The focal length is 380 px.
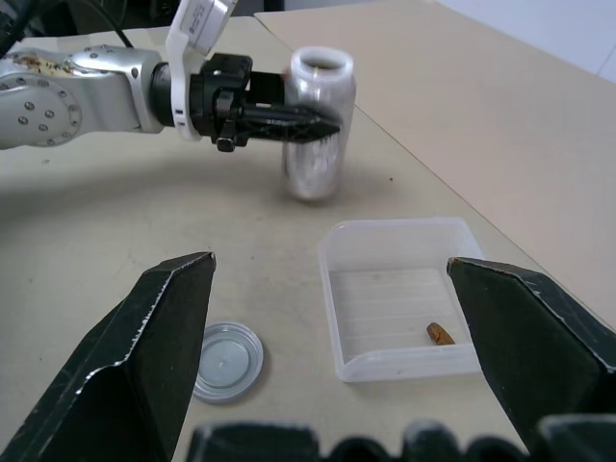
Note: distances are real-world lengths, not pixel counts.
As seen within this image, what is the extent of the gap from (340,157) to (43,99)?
22.3 cm

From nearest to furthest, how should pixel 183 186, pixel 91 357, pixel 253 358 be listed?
pixel 91 357
pixel 253 358
pixel 183 186

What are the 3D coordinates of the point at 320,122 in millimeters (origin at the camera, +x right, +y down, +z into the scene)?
(13, -80, 284)

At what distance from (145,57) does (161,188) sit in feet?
0.388

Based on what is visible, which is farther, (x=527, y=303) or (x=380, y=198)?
(x=380, y=198)

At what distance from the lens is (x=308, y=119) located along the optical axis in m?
0.281

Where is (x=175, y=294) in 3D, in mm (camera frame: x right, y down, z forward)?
(-25, 13, 74)

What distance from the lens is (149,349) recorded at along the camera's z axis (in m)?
0.063

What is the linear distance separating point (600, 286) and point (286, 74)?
30.4cm

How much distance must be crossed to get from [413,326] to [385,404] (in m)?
0.062

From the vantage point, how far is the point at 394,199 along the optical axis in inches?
14.30

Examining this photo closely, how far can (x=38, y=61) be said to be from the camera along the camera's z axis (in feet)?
0.870

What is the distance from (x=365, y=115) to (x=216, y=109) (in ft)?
0.797

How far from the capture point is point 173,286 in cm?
7.3

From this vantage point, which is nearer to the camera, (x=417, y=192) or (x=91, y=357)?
(x=91, y=357)

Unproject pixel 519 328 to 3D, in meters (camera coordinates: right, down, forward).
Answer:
(0.042, 0.019, 0.073)

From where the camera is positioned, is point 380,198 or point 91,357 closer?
point 91,357

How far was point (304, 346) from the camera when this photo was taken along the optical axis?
0.259 metres

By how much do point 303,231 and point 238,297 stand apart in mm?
84

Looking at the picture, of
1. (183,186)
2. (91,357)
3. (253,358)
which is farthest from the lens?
(183,186)

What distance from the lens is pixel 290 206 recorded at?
1.153 feet

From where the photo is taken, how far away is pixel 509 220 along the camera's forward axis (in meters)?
0.355

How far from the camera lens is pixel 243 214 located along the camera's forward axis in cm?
34.1
